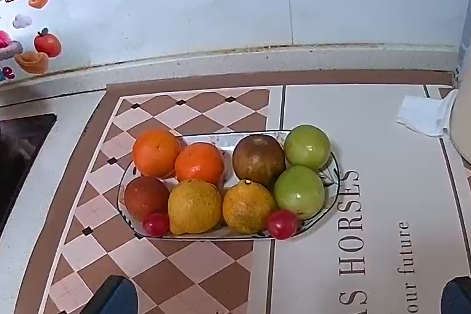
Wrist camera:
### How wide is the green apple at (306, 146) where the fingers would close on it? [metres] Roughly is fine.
Roughly 0.05 metres.

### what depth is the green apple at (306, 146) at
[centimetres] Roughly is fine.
Roughly 42 centimetres.

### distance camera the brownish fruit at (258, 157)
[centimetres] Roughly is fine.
Roughly 42 centimetres.

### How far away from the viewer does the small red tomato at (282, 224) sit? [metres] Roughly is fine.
Roughly 0.38 metres.

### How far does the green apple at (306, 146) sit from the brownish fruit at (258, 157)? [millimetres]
Roughly 55 millimetres.

